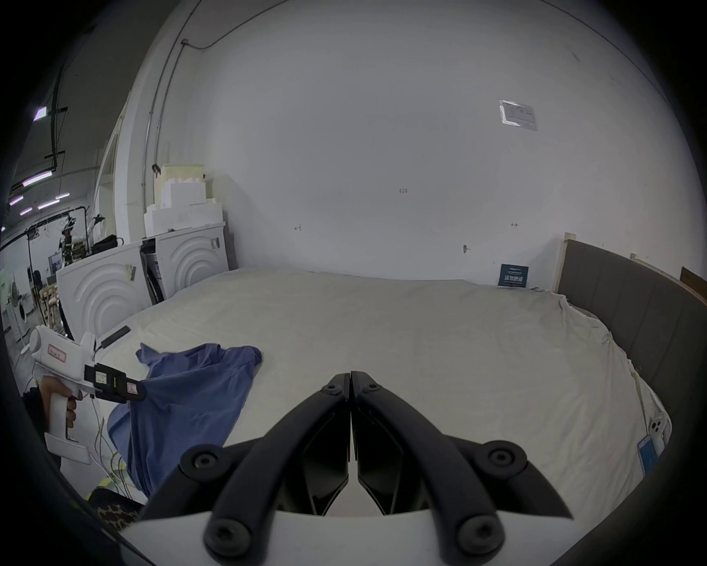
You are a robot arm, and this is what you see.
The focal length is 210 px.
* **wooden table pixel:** Not in this picture
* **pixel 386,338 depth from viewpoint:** 0.562 m
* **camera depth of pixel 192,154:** 1.363 m
